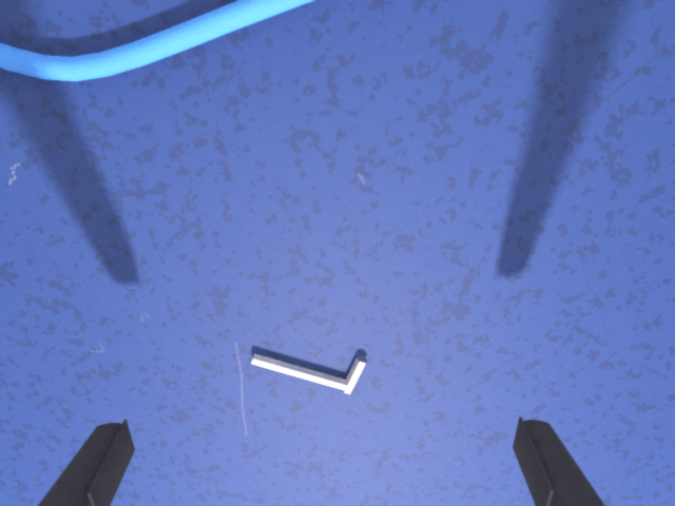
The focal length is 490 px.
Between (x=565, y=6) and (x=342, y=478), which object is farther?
(x=342, y=478)

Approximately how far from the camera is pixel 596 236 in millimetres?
136

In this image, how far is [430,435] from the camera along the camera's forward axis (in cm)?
17.1

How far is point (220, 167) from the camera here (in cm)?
12.6

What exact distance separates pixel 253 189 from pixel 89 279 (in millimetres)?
57

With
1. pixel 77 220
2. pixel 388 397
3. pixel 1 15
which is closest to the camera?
pixel 1 15

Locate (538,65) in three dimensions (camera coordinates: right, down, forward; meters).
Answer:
(0.048, -0.044, 0.116)

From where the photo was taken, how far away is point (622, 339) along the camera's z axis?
0.153 meters

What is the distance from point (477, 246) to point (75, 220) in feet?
0.364

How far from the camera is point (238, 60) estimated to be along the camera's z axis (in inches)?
4.52

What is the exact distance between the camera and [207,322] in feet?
0.486

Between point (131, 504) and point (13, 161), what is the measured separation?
13.3 centimetres

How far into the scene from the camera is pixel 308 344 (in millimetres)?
152

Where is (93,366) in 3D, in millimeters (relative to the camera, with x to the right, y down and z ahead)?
(-78, 36, 155)

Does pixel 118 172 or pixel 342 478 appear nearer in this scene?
pixel 118 172

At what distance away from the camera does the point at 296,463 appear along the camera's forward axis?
0.578 ft

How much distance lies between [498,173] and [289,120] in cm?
5.6

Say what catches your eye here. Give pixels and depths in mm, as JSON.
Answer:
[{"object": "hex key", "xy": [312, 373], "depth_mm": 154}]
